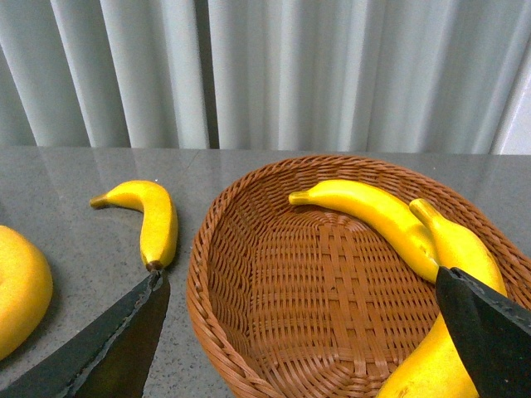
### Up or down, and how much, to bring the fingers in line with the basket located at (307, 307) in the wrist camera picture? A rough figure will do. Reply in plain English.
In the gripper's frame, the basket located at (307, 307) sits relative to its pointing line, up or down, at 15 centimetres down.

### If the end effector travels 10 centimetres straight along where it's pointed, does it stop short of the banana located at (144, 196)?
Yes

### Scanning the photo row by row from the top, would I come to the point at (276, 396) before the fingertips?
No.

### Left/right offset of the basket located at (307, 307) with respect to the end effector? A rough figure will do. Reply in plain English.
The off-center distance of the basket located at (307, 307) from the gripper centerline is 3 centimetres to the right.

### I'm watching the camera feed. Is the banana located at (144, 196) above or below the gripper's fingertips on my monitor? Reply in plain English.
The banana located at (144, 196) appears above the gripper's fingertips in the photo.

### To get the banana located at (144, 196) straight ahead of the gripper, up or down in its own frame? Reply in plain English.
In the gripper's own frame, the vertical direction toward the banana located at (144, 196) is down.

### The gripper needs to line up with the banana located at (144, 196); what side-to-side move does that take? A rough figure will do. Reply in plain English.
Relative to the jaws, the side-to-side position of the banana located at (144, 196) is 16 centimetres to the left.

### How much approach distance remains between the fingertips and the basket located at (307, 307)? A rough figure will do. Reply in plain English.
The fingertips would come level with the basket located at (307, 307) after a forward move of 12 centimetres.

